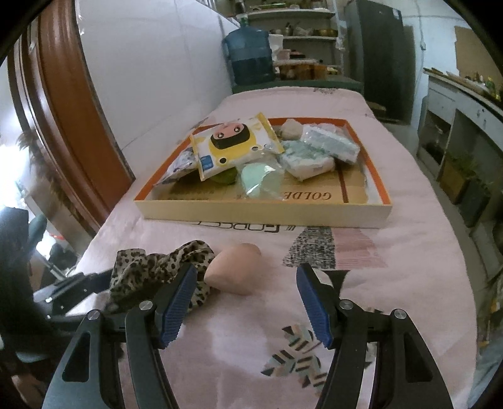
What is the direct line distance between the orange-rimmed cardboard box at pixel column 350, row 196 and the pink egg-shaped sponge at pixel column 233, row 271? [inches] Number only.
6.2
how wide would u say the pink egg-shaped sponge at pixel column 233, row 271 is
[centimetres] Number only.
3.6
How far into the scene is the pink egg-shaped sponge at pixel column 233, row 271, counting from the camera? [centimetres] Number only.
13.9
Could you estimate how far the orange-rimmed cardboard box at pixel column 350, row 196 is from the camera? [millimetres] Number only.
204
